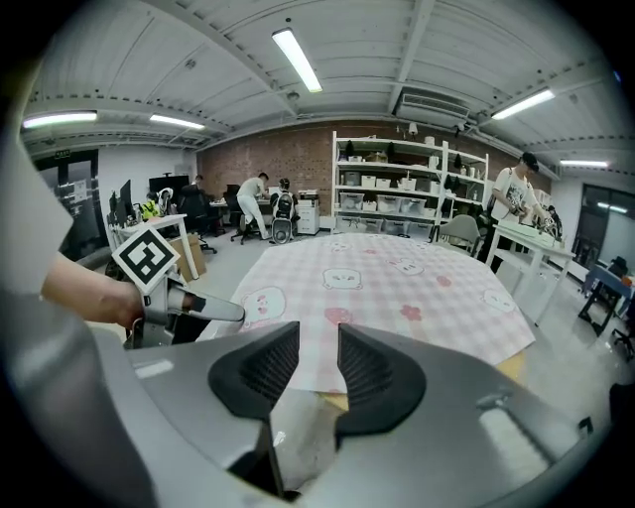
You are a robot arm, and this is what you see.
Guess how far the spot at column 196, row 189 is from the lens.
203.8 centimetres
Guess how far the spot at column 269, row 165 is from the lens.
330.4 centimetres
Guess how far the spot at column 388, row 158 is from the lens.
223.6 centimetres
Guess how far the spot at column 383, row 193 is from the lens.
267.8 centimetres
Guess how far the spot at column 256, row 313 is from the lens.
21.6 centimetres
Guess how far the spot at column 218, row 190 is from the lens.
382.5 centimetres
